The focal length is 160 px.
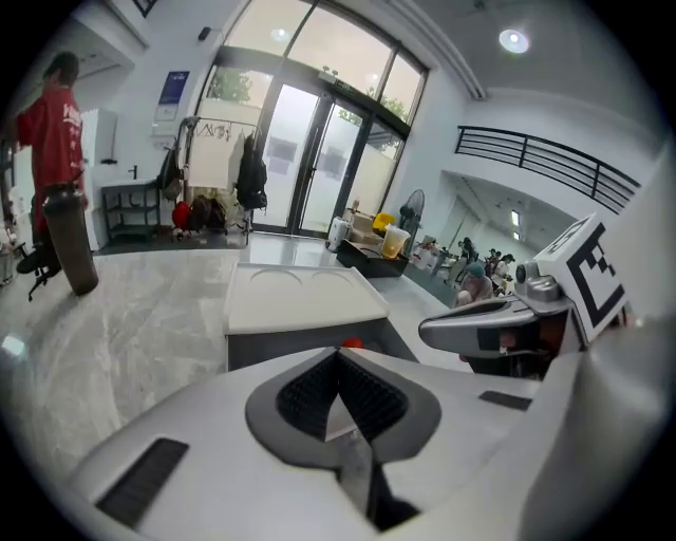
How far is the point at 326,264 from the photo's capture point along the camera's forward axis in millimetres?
515

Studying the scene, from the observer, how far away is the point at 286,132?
186.1 centimetres

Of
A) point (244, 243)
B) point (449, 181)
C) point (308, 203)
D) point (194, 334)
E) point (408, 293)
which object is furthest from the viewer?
point (449, 181)

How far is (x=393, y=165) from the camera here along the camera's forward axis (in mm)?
2869

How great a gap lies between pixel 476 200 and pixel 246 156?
21.615 feet

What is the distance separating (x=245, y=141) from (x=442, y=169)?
4031mm

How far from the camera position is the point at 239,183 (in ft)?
5.24

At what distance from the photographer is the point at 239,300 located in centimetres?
17.9

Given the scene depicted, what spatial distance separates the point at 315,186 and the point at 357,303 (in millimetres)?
2733

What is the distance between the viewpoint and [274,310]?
0.616 feet

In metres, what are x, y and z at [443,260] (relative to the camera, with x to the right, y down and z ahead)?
(2.761, -0.263, 3.694)

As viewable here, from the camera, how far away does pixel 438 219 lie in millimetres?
3929

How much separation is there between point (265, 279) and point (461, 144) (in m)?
4.97

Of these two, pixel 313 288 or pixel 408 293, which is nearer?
pixel 313 288

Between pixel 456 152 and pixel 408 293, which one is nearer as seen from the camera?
pixel 408 293

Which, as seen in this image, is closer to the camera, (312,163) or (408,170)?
(312,163)

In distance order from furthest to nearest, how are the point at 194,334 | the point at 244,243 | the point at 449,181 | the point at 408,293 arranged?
the point at 449,181 → the point at 244,243 → the point at 408,293 → the point at 194,334

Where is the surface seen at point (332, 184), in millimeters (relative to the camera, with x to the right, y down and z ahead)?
(-78, -1520, 2609)

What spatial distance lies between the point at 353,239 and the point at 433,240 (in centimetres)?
284.5

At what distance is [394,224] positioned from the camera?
3066 mm

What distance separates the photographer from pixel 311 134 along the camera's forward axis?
200.7 centimetres

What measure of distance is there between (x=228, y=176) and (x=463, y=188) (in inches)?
223.94

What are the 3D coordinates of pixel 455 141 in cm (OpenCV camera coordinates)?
(289.9, -316.0, 269.6)
